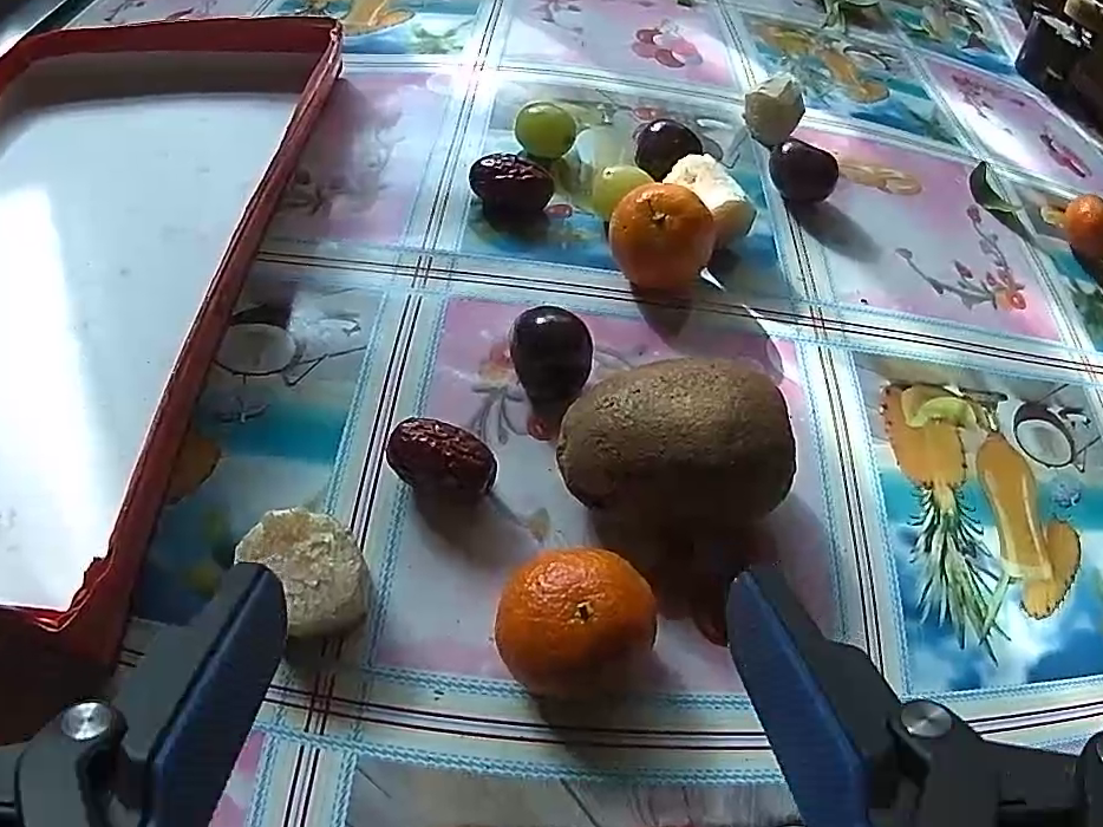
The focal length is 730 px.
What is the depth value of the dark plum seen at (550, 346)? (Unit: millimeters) About 207 millimeters
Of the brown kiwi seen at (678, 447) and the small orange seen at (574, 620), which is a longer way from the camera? The brown kiwi
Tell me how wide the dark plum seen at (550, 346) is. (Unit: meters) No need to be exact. About 0.02 meters
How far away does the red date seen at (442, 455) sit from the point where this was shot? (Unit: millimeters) About 185 millimeters
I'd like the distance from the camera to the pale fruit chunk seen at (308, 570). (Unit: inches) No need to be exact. About 6 inches
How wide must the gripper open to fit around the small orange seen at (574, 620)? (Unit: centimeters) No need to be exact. About 4 centimeters
